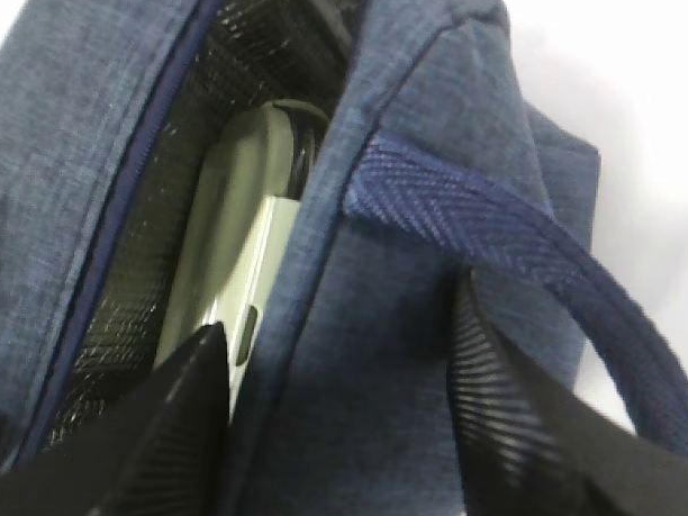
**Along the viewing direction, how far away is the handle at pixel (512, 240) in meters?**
0.103

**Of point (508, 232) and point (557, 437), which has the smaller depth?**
point (557, 437)

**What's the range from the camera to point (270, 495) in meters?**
0.109

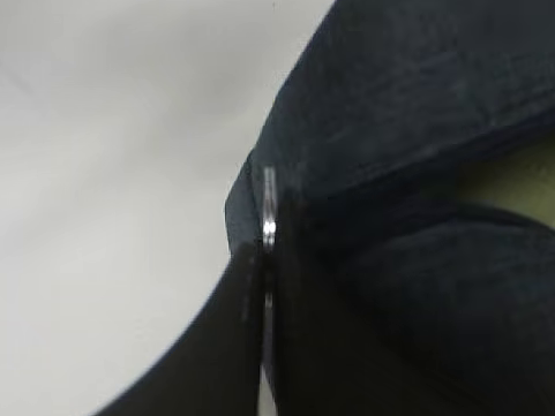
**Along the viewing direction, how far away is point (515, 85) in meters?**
0.120

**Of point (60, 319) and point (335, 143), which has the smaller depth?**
point (335, 143)

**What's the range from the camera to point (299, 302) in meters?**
0.093

